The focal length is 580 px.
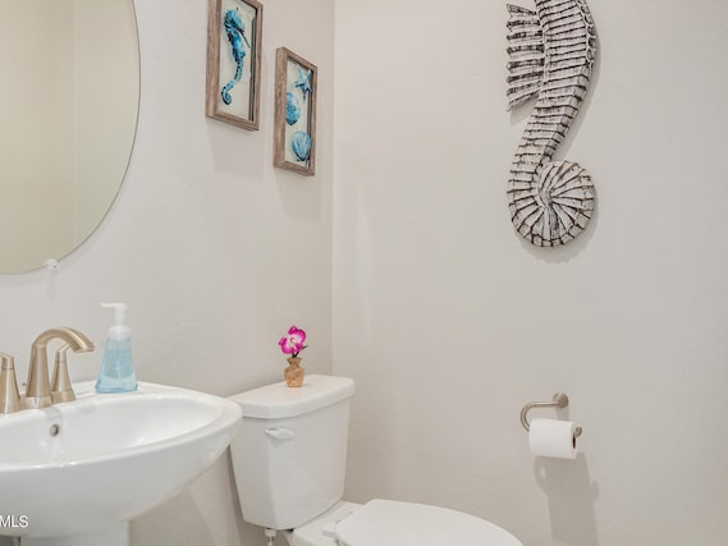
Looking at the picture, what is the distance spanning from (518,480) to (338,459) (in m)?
0.58

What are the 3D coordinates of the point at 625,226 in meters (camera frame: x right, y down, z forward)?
(0.74, -0.13, 1.67)

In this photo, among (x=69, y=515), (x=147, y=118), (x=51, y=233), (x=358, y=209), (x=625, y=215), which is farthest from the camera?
(x=358, y=209)

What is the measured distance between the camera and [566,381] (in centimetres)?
174

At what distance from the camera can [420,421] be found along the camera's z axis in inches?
77.7

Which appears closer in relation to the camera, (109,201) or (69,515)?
(69,515)

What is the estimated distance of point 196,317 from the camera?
1.53 meters

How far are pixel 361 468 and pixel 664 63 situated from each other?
160 centimetres

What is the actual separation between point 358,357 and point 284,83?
0.97m

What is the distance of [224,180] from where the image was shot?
1617 millimetres

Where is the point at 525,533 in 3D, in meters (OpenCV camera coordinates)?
(0.49, 0.80, 1.79)

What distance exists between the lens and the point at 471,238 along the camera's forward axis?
1897 millimetres

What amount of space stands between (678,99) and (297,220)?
117 cm

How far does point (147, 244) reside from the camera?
1394 millimetres

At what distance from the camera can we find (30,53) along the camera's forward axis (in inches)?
45.3

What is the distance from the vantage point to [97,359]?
1.28 meters

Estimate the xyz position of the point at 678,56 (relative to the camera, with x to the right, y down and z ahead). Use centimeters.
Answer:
(86, -59, 161)

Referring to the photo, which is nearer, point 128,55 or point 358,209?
point 128,55

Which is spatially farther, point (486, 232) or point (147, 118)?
point (486, 232)

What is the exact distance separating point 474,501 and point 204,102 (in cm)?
147

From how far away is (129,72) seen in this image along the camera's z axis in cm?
135

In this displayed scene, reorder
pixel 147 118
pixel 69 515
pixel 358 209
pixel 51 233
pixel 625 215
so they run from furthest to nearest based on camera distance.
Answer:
pixel 358 209 > pixel 625 215 > pixel 147 118 > pixel 51 233 > pixel 69 515

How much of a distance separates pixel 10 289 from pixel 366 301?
3.94 feet
